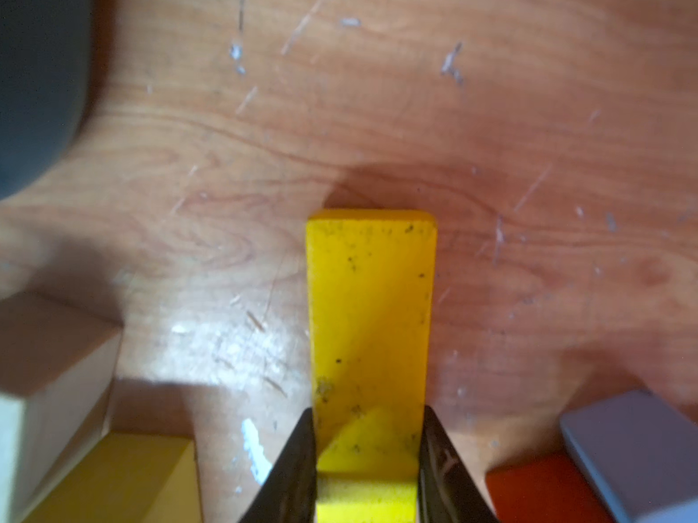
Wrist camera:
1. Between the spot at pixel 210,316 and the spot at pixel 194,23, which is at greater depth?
the spot at pixel 210,316
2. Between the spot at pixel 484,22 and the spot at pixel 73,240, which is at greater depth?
the spot at pixel 73,240
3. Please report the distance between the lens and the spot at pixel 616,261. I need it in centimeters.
about 8.1 cm
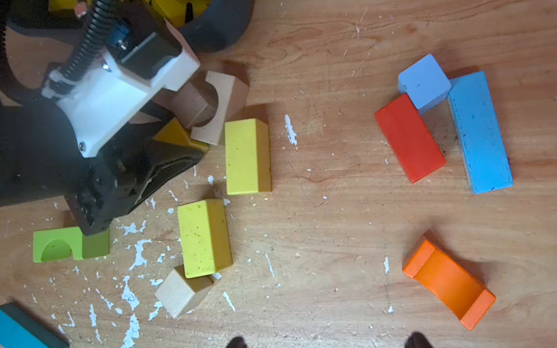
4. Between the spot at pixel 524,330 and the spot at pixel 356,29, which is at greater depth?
the spot at pixel 356,29
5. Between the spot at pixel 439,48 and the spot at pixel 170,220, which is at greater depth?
the spot at pixel 170,220
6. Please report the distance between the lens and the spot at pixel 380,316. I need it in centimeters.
about 25.9 cm
